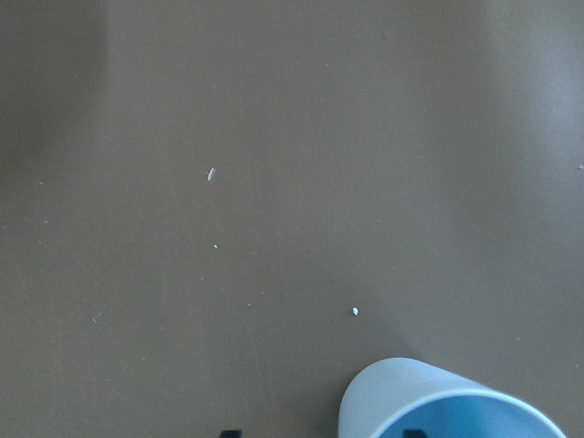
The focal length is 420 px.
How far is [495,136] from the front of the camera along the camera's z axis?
0.727 feet

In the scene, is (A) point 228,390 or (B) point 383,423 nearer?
(B) point 383,423

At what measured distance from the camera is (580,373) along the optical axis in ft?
0.689

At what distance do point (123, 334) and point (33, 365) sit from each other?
1.81 inches

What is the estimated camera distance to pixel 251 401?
0.677ft

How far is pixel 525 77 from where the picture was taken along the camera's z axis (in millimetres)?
225

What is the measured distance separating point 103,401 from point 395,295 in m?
0.152

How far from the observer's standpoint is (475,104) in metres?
0.223

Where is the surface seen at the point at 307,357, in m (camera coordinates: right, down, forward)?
(0.008, 0.067, 0.209)

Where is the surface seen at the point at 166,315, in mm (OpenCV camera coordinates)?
(-62, 46, 210)

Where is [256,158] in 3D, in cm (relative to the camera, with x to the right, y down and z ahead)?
(-1.8, -3.3, 21.8)

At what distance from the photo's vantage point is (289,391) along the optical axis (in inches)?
8.16

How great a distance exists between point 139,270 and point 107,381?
0.182 ft

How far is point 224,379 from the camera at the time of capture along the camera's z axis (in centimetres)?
20.7

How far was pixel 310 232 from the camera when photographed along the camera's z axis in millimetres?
215

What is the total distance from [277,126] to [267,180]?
29 millimetres

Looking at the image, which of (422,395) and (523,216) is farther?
(523,216)

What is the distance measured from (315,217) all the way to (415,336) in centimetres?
7.7

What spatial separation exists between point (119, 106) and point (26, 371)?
0.140 metres

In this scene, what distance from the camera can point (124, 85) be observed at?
0.221 m
